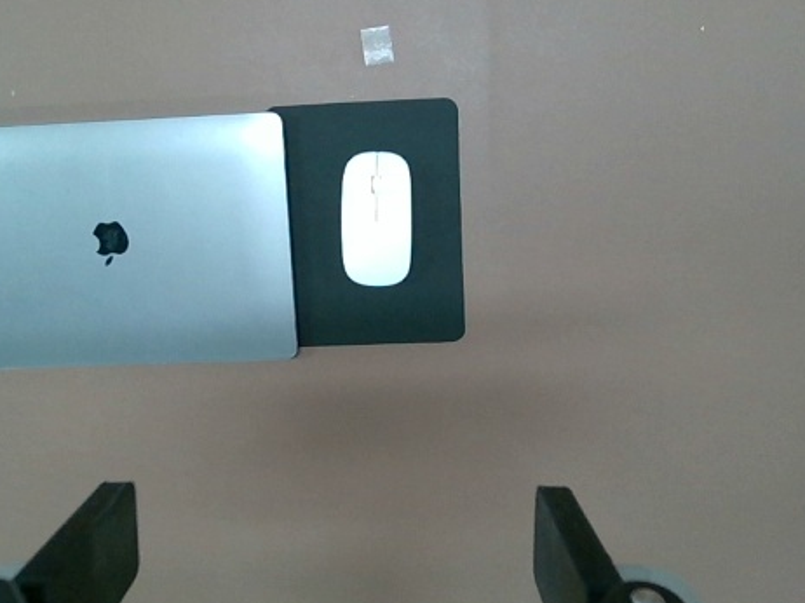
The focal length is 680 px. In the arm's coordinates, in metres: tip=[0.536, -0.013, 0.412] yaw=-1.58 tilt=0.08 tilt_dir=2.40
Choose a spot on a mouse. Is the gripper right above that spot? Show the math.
Mouse: at (377, 187)
Going straight down, the gripper lands at: (395, 246)
Offset right in the image ≈ -0.014 m
Offset up in the image ≈ 0.051 m
Image right, in the arm's axes = (cos(yaw), sin(yaw)) = (cos(-1.58), sin(-1.58)) = (-0.009, -1.000)
Image up, in the arm's axes = (-sin(yaw), cos(yaw)) = (1.000, -0.009)
Move = offset right × image right + offset up × image up = -0.014 × (-0.009, -1.000) + 0.051 × (1.000, -0.009) = (0.051, 0.014) m
Target = tip + move = (0.536, -0.013) + (0.051, 0.014) = (0.587, 0.001) m
Distance to move = √(0.051² + 0.014²) = 0.053 m
Lined up (within 0.02 m)? 0.053 ≥ 0.02, so no
